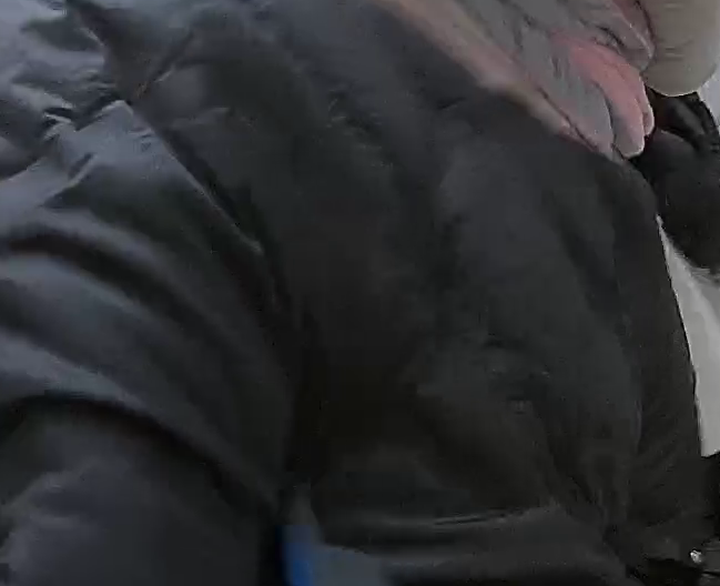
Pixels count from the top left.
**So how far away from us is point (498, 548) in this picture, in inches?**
In camera coordinates, point (498, 548) has a depth of 6.1 in.

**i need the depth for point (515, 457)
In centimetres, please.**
The distance between the lens and point (515, 457) is 16.6 cm.

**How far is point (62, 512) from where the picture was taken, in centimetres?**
The range from the camera to point (62, 512) is 8.6 cm.

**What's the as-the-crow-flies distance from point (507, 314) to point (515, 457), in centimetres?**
The straight-line distance between point (507, 314) and point (515, 457) is 3.7 cm.

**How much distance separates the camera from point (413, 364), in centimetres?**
Seen from the camera, point (413, 364) lies at a depth of 15.5 cm.

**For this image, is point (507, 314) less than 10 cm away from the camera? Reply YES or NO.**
NO

